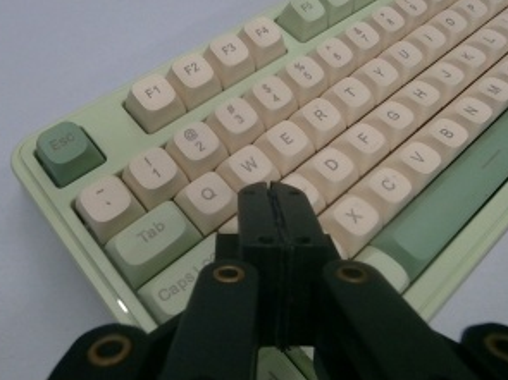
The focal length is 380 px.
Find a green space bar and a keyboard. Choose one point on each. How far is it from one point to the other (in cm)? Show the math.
Green space bar: at (426, 226), depth ≈ 12.8 cm
Keyboard: at (396, 98), depth ≈ 15.8 cm
Difference across the image ≈ 5.1 cm
Depth difference = 15.8 - 12.8 = 3.0 cm
Distance = √(difference across the image² + depth difference²) = √(5.1² + 3.0²) = 5.9 cm
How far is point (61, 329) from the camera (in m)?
0.135
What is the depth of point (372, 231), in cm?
12.7
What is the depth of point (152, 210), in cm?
12.5
